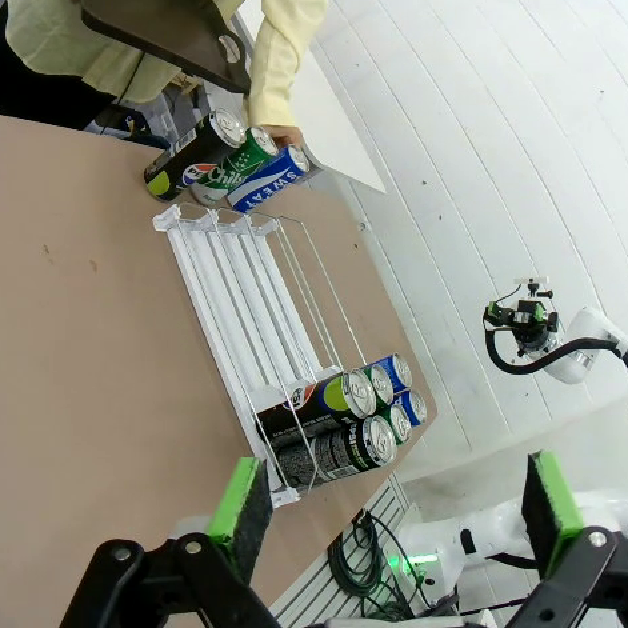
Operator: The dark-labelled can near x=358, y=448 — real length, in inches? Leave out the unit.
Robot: 5
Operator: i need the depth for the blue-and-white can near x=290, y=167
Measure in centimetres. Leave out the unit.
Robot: 68
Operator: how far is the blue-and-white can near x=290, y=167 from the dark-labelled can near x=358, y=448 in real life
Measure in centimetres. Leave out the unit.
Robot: 41
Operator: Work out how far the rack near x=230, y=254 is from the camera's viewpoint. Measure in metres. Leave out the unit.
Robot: 0.67
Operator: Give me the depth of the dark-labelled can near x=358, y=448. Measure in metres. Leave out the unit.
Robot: 0.49
